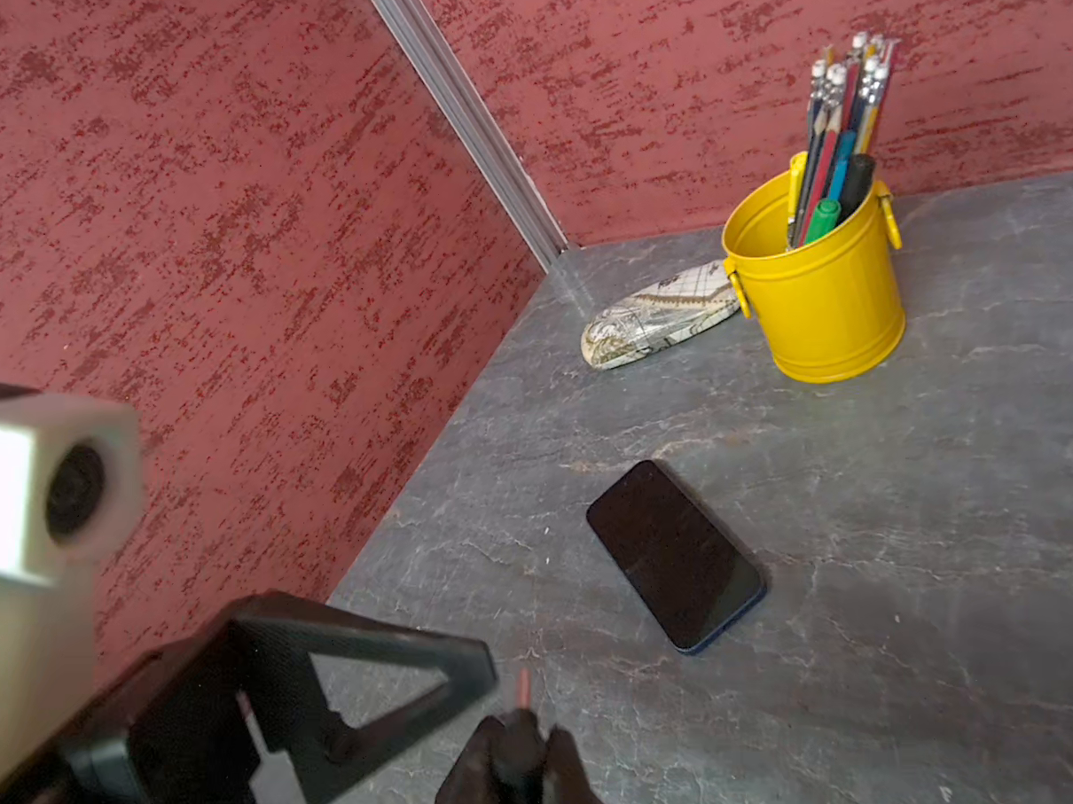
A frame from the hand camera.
From where the picture was taken, the phone is about 39.6 centimetres away.
A grasp on the phone requires a jaw opening of about 6.9 centimetres.
